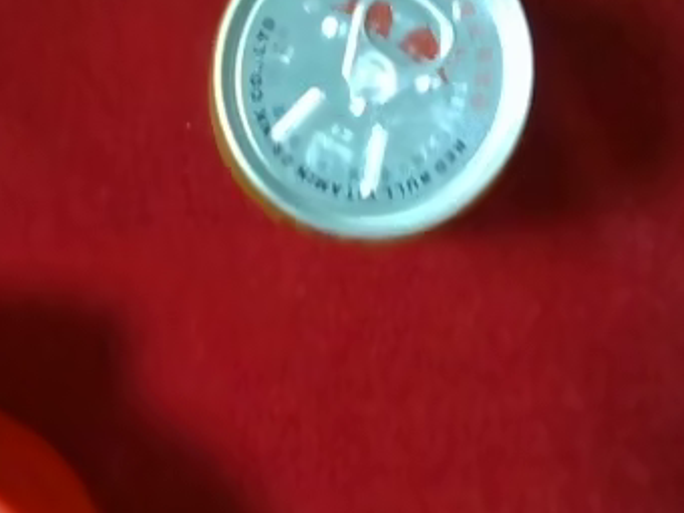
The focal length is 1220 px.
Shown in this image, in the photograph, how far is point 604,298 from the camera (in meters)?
0.333

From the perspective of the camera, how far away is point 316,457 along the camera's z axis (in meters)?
0.334

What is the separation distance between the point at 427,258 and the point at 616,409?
65 mm

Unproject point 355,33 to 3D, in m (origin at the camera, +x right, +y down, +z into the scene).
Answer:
(0.002, -0.043, 0.239)

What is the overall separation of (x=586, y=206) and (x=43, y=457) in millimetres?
157

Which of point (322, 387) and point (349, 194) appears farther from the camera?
point (322, 387)

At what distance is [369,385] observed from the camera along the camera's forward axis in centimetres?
33.3

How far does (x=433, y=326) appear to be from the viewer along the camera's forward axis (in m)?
0.332

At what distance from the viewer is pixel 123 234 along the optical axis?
0.327 metres

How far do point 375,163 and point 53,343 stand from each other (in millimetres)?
129

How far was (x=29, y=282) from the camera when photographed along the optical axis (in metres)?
0.327

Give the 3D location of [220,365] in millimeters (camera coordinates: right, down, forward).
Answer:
(-33, 30, 331)

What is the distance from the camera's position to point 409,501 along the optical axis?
1.103ft

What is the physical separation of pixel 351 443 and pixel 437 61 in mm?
130

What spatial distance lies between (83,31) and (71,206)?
0.046 m

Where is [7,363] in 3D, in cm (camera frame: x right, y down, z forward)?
(-9.2, 2.9, 32.9)

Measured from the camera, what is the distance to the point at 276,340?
0.331m

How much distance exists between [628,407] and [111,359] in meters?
0.140

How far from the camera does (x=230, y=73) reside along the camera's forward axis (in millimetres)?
237

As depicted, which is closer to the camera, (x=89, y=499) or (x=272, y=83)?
(x=272, y=83)
